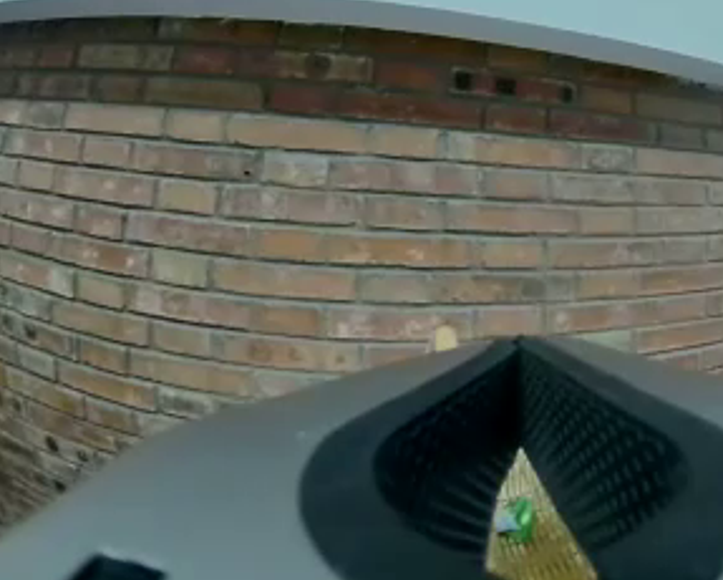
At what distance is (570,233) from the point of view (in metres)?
0.585

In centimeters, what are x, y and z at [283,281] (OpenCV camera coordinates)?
(-12.4, -1.2, 65.6)

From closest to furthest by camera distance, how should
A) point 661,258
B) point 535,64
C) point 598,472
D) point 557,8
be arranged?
point 598,472 → point 557,8 → point 535,64 → point 661,258

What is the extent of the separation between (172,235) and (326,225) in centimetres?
26.4

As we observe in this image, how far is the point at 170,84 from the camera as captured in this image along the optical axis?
0.619m

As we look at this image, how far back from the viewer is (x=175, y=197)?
65.5cm

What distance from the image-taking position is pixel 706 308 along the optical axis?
583 millimetres

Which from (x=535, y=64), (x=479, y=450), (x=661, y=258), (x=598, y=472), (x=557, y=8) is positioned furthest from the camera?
(x=661, y=258)

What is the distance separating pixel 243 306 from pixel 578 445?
63.8 cm

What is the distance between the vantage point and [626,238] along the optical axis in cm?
57.4

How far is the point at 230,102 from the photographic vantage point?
61.1 centimetres

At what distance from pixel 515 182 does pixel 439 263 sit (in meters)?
0.184

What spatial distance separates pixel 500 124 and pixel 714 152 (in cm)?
47.9

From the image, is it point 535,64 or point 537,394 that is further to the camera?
point 535,64

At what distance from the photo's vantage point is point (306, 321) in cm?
66.5

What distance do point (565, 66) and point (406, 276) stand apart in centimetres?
46.5

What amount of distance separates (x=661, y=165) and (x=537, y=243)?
0.300 metres

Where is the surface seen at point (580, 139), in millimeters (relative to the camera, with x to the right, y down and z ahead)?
(369, -246, 547)

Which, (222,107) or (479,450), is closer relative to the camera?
(479,450)

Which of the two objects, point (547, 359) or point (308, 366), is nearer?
point (547, 359)

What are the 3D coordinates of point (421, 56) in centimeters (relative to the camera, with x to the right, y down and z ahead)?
(7.8, -37.9, 55.3)

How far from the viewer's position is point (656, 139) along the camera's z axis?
524 mm

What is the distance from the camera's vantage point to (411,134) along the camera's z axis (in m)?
0.584
